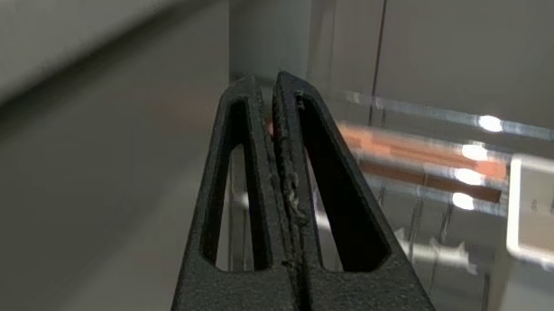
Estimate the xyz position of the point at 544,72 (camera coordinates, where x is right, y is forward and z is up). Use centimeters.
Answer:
(32.4, 74.4, 10.3)

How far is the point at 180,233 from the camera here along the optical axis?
0.46 m

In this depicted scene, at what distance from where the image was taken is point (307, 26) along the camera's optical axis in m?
0.75

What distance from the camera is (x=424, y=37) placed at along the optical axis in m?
0.77

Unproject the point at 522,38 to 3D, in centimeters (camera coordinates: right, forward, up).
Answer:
(29.5, 73.2, 14.3)

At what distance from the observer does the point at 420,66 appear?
2.613ft

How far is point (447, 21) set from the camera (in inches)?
29.66

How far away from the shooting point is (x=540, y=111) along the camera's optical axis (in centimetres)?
77.1

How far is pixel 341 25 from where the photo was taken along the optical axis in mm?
809

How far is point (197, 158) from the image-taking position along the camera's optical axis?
1.515 feet

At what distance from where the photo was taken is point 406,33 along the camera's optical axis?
0.78 m
